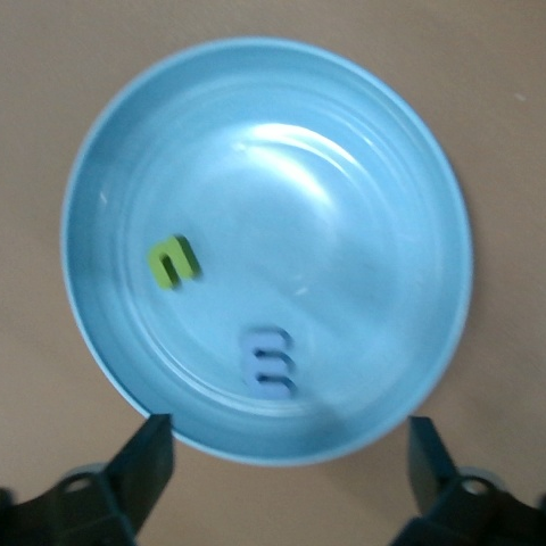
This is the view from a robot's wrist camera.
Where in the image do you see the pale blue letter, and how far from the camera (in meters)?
(265, 361), 0.230 m
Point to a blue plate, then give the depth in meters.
(428, 205), 0.193 m
